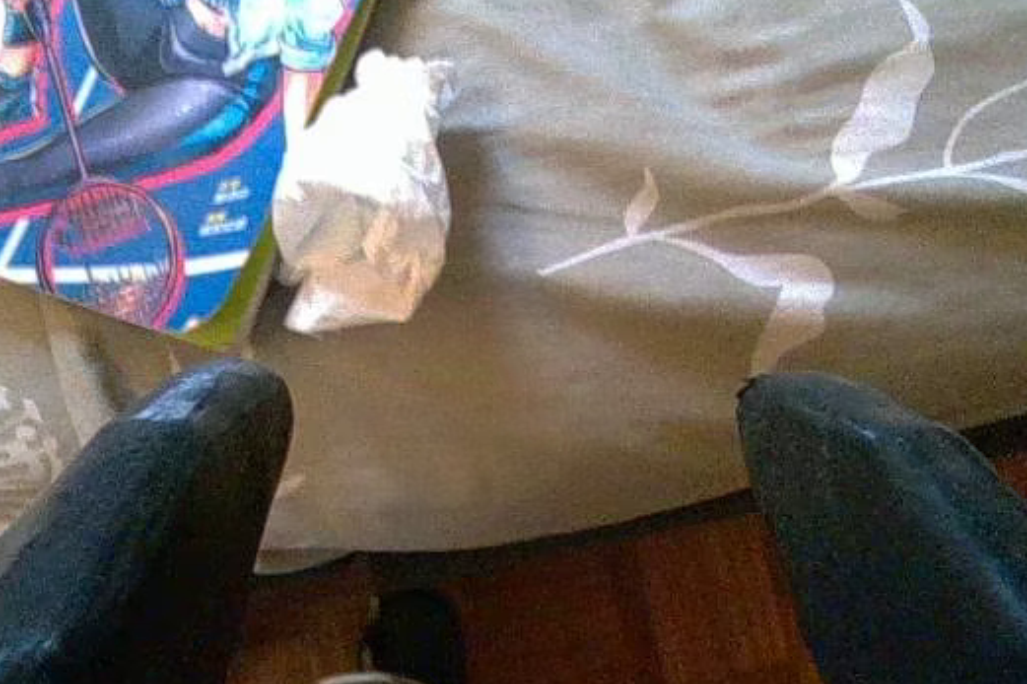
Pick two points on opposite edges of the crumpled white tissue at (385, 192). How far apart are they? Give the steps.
True span ≈ 4.1 cm
Endpoints: (276, 192), (448, 192)
Span in pixels = 448 - 276 = 172 px
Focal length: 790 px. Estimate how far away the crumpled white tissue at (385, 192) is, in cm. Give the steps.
Distance from the camera = focal length * true span / span in pixels = 790 * 4.1 / 172 = 18.8 cm
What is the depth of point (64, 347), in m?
0.222
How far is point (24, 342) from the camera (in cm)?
22.1
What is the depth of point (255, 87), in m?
0.215
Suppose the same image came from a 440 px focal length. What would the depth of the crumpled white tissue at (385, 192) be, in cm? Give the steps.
Distance from the camera = focal length * true span / span in pixels = 440 * 4.1 / 172 = 10.5 cm
